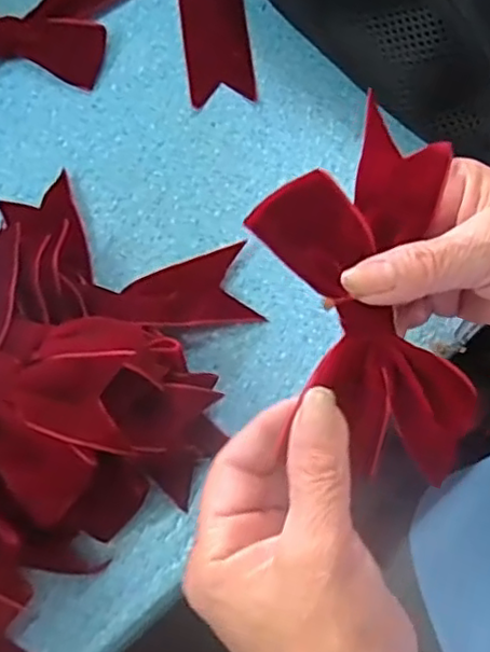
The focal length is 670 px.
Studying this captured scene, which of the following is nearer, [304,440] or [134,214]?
[304,440]

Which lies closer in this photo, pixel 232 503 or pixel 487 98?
pixel 232 503

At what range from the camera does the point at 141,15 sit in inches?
16.22

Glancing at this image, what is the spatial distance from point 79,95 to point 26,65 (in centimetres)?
3.8

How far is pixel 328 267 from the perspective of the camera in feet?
0.822

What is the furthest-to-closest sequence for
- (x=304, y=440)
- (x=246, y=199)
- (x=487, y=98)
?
(x=246, y=199), (x=487, y=98), (x=304, y=440)

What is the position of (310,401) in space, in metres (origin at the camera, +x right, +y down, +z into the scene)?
(0.025, 0.027, 0.245)

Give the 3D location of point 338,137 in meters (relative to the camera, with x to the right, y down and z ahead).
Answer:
(0.054, -0.108, 0.371)

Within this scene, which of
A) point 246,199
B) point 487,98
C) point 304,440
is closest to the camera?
point 304,440

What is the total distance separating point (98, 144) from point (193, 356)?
0.138 meters

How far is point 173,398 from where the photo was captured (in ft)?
1.043

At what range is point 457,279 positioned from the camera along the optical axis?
24.8 centimetres

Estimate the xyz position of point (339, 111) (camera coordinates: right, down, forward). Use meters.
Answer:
(0.055, -0.125, 0.375)

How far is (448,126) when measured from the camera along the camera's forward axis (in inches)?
12.72

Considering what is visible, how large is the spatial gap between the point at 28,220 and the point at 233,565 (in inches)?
9.37

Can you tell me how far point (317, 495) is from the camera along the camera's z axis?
0.759 ft

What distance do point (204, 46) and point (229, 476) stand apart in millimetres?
263

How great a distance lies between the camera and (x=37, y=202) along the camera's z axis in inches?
15.69

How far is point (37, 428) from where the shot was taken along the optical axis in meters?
0.300

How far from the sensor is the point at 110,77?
40.7 centimetres

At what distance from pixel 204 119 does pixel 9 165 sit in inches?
4.48

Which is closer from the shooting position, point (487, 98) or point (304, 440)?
point (304, 440)

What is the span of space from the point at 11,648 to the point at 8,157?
25.7 centimetres
